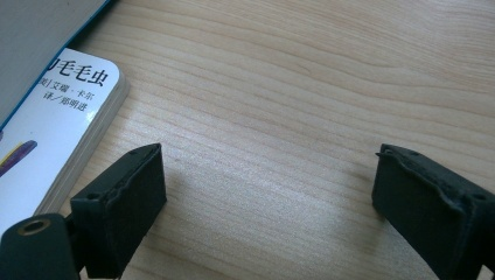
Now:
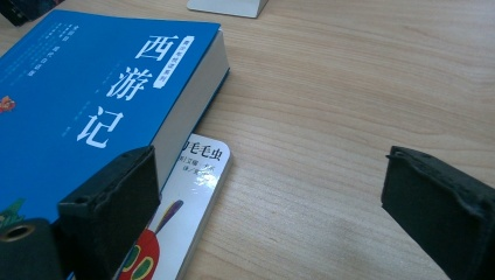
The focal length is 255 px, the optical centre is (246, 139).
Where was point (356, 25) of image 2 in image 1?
out of view
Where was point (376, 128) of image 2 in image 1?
[322, 57]
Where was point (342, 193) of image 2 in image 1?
[272, 135]
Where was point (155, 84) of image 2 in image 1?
out of view
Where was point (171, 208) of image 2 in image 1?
[15, 152]
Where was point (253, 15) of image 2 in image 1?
out of view
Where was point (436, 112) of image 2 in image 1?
[393, 41]
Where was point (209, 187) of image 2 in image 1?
[81, 122]
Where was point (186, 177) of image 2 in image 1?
[47, 109]
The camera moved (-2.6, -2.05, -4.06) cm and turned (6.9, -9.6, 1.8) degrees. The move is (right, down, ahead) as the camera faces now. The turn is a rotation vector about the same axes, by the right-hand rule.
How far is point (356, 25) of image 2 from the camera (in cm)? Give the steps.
In image 1: out of view, so can't triangulate
Depth by eye ≈ 21.2 cm
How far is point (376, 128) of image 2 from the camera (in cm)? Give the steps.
In image 1: (322, 57)
Lens distortion: small
Without the rotation = (322, 57) rotated by (-6.9, 9.6, -1.8) degrees = (366, 83)
Shift in y = 83 - 128 = -45 px
Pixels from centre = 83 - 139 = -56 px
Depth = (focal length × move down - pixels from centre × move ahead) / shift = (255 × (-2.05) - (-56) × (-4.06)) / (-45) = (-522.75 - 227.36) / (-45) = -750.11 / (-45) = 16.7 cm
